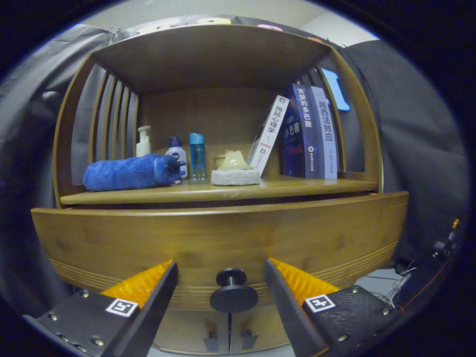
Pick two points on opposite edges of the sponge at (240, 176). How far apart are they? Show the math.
Real span ≈ 6.8 cm
Opposite edges: (211, 178), (259, 176)
Span in pixels = √((259 − 211)² + (178 − 176)²) = 48 px
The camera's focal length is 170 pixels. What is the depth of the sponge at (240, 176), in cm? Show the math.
Depth = focal length × real span / span in pixels = 170 × 6.8 / 48 = 24.1 cm
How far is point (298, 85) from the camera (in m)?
0.300
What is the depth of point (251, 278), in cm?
15.4
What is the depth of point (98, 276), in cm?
15.0
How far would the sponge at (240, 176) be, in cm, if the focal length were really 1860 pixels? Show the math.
Depth = focal length × real span / span in pixels = 1860 × 6.8 / 48 = 263.5 cm
